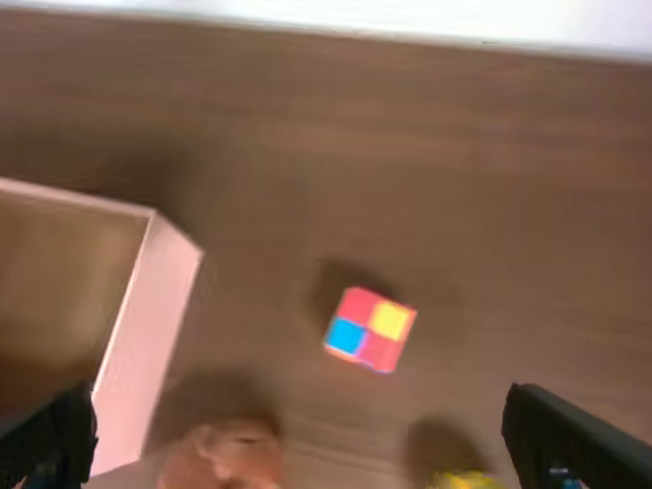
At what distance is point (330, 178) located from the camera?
415mm

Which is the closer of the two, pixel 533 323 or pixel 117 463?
pixel 117 463

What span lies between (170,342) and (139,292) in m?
0.086

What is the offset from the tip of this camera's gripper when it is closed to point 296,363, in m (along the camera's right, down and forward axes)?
(-0.020, 0.065, 0.274)

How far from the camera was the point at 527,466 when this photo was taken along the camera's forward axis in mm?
89

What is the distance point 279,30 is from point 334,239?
0.244 metres

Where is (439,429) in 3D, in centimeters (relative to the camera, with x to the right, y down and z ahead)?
(8.8, 14.5, 34.9)

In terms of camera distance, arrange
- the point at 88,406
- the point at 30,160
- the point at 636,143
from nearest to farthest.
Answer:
the point at 88,406
the point at 636,143
the point at 30,160

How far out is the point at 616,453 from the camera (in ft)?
0.219

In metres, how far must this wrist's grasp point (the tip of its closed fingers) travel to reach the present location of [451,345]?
0.296

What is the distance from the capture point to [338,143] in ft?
1.397

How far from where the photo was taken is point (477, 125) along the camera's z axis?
42.2cm

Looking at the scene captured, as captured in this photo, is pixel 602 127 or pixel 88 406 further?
pixel 602 127

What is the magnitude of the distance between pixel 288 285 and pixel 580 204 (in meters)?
0.266

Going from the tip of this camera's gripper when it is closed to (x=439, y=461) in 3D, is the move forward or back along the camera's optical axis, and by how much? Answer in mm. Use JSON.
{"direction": "forward", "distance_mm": 248}

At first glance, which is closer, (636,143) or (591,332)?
(591,332)

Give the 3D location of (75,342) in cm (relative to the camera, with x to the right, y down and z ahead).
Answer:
(-22.5, 8.8, 38.3)

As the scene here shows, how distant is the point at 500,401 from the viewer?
352 mm

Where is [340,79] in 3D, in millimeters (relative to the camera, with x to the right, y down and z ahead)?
(14, -167, 447)

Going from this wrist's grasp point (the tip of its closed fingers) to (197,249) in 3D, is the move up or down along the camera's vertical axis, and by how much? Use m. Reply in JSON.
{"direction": "up", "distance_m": 0.030}

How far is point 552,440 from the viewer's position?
0.081 m

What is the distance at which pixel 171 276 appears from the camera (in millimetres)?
343

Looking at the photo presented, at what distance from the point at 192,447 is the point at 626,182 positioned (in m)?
0.419

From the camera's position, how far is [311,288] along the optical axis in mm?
387

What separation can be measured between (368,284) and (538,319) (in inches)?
5.54

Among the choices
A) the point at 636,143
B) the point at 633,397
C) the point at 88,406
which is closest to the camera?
the point at 88,406

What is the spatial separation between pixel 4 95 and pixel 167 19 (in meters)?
0.201
